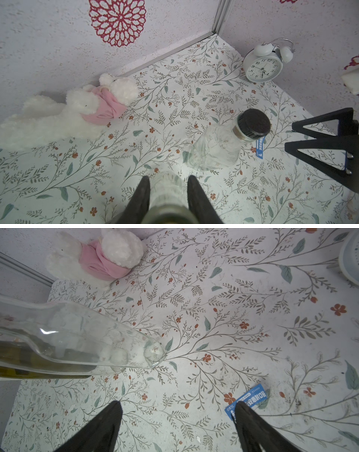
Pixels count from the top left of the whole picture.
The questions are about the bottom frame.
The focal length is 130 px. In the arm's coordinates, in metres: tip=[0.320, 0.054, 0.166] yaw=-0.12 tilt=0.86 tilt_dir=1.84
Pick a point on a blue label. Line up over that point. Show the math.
Blue label: at (250, 398)
Where the gripper would land: (212, 393)
Error right in the image ≈ 0.061 m
Error up in the image ≈ -0.006 m
Image right, in the arm's axes = (cos(yaw), sin(yaw)) = (cos(-0.12), sin(-0.12)) = (0.993, -0.120)
Image up, in the arm's axes = (-sin(yaw), cos(yaw)) = (0.120, 0.993)
Move = error right * image right + error up * image up = 0.061 * (0.993, -0.120) + (-0.006) * (0.120, 0.993) = (0.060, -0.013) m
Goal = tip + move = (0.320, 0.054) + (0.060, -0.013) = (0.380, 0.041) m
Distance to move = sqrt(0.060^2 + (-0.013)^2) = 0.061 m
Lined up already (within 0.02 m)? 0.061 >= 0.02, so no
